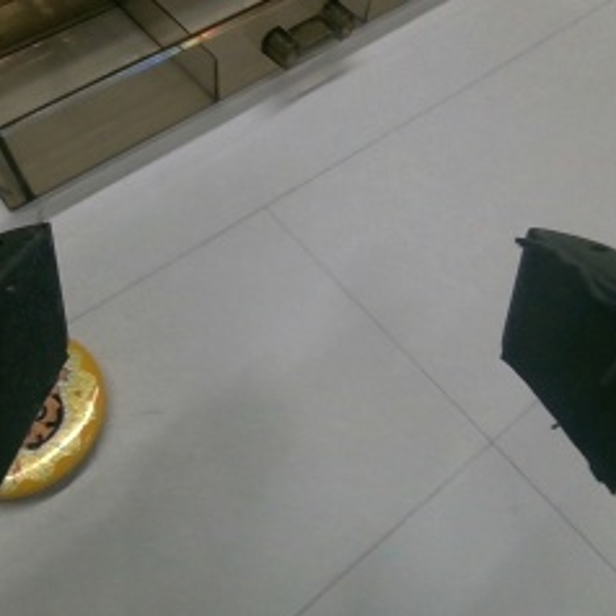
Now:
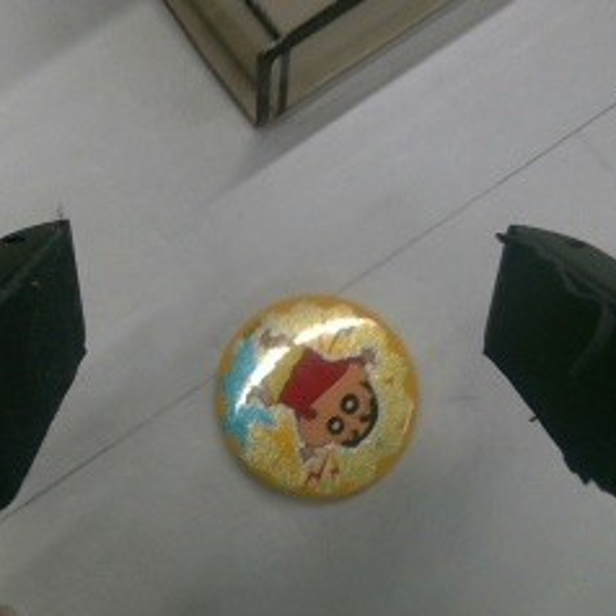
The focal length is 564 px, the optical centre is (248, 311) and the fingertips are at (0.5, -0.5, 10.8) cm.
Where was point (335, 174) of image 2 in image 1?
[69, 242]
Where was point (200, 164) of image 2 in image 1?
out of view
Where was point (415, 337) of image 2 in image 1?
[114, 363]
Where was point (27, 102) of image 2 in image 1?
out of view
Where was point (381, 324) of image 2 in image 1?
[83, 351]
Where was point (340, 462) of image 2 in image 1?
[23, 462]
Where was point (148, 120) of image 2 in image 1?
out of view
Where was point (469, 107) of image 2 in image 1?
[183, 192]
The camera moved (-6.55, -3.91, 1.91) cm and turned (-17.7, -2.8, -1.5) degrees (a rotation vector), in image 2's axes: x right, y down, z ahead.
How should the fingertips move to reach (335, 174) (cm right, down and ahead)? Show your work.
In image 1: (69, 242)
Lens distortion: small
Corrected for the turn = (69, 242) rotated by (17.7, 2.8, 1.5) degrees = (88, 50)
Disparity in x = 88 - 335 = -247 px
Pixels from centre = 88 - 248 = -160 px
Depth = (focal length * move right - pixels from centre * move ahead) / disparity = (564 * (-6.55) - (-160) * 1.91) / (-247) = (-3694.2 - (-305.6)) / (-247) = -3388.6 / (-247) = 13.7 cm
Right of the camera = (x - centre x) * depth / focal length = (335 - 248) * 13.7 / 564 = 2.1 cm
Down from the camera = (y - centre y) * depth / focal length = (174 - 311) * 13.7 / 564 = -3.3 cm
Offset = (right, down, depth) - fingertips = (2.1, -3.3, 13.7) - (0.5, -0.5, 10.8) = (1.6, -2.8, 2.9) cm
Between the fingers? no
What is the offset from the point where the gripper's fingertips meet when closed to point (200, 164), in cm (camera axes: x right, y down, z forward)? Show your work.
In image 1: out of view, so can't triangulate
Estimated depth: about 13.8 cm
Right of the camera = (x - centre x) * depth / focal length = (200 - 248) * 13.8 / 564 = -1.2 cm
Down from the camera = (y - centre y) * depth / focal length = (164 - 311) * 13.8 / 564 = -3.6 cm
Offset = (right, down, depth) - fingertips = (-1.2, -3.6, 13.8) - (0.5, -0.5, 10.8) = (-1.7, -3.1, 3.0) cm
Between the fingers? no
